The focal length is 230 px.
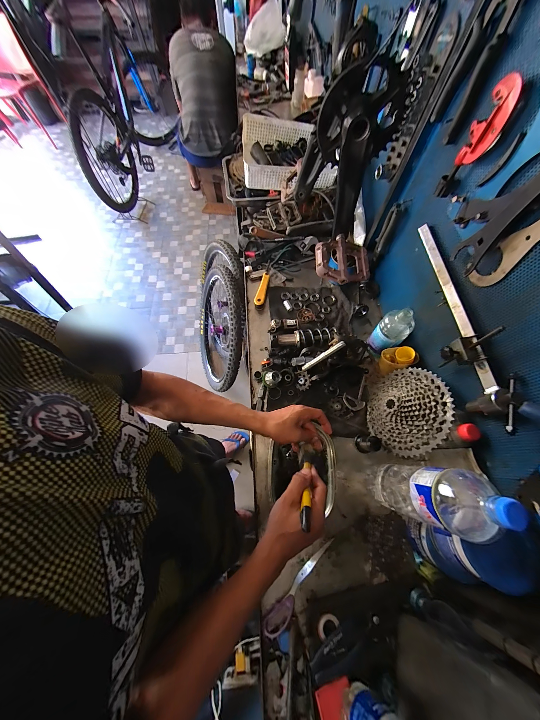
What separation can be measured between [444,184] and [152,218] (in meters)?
2.38

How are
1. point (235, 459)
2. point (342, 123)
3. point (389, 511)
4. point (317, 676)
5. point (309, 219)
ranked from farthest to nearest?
1. point (235, 459)
2. point (309, 219)
3. point (389, 511)
4. point (317, 676)
5. point (342, 123)

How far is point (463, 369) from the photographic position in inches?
18.00

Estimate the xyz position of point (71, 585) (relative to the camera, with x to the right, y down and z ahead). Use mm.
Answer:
(-139, 157, 160)

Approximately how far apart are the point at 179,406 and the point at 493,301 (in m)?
0.58

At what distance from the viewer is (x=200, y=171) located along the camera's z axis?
183.7cm

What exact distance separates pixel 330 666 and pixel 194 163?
8.408 feet

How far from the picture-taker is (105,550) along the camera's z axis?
19.2cm

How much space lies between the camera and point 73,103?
4.767 feet

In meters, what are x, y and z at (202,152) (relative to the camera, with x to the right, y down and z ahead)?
(-0.502, -1.536, 1.694)

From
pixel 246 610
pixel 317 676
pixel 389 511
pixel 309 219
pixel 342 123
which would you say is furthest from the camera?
pixel 309 219

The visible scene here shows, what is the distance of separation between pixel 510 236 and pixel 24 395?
0.63m

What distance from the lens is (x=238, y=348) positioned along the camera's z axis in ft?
3.35

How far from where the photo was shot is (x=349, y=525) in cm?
51.1

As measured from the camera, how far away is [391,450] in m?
0.51

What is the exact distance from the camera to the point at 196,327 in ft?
5.39

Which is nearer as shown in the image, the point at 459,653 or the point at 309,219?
the point at 459,653

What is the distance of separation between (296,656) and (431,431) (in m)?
0.48

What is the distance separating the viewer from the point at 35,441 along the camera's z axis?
0.569 ft

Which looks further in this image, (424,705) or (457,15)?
(457,15)

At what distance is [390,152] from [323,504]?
840mm

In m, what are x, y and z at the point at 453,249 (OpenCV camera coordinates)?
(0.345, -0.208, 0.432)

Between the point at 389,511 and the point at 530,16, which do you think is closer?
the point at 530,16
